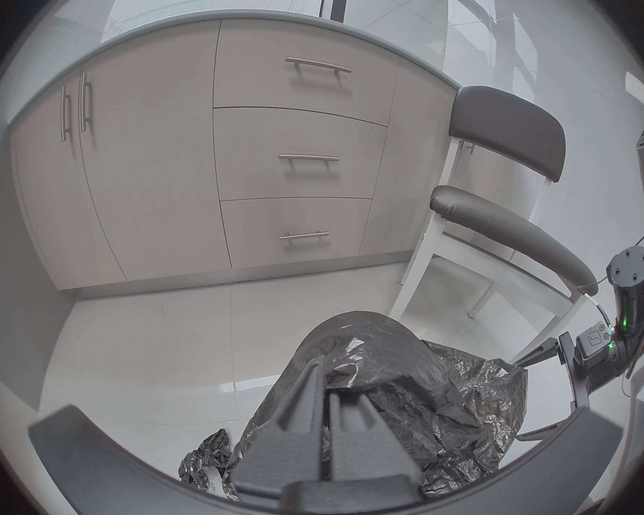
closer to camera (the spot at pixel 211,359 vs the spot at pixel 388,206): The spot at pixel 211,359.
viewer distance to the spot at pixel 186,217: 41.7 centimeters.
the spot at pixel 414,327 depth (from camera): 58.1 centimeters.
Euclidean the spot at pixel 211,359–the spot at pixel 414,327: 64.2 centimeters.
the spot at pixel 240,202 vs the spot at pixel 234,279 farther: The spot at pixel 234,279.
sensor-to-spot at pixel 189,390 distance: 33.1 centimeters.
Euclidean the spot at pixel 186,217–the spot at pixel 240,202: 15.3 centimeters.
